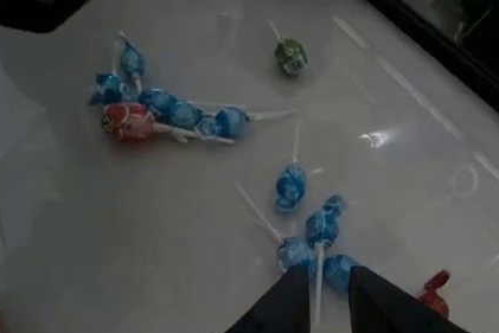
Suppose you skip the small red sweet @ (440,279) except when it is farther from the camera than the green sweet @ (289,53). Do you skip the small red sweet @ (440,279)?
Yes
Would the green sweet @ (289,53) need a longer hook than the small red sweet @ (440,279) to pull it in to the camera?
Yes
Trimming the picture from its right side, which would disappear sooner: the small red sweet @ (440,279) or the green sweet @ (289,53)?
The small red sweet
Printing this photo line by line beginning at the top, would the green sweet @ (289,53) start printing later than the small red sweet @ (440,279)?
No
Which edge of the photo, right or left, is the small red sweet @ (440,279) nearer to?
Right
